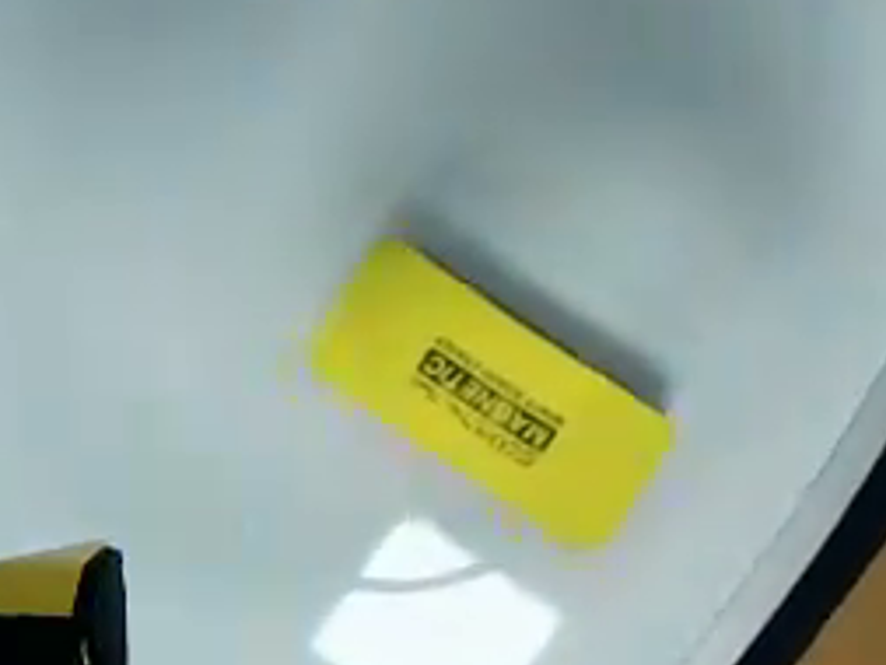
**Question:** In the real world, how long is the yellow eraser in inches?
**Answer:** 4.2

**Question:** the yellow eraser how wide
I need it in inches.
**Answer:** 1.8

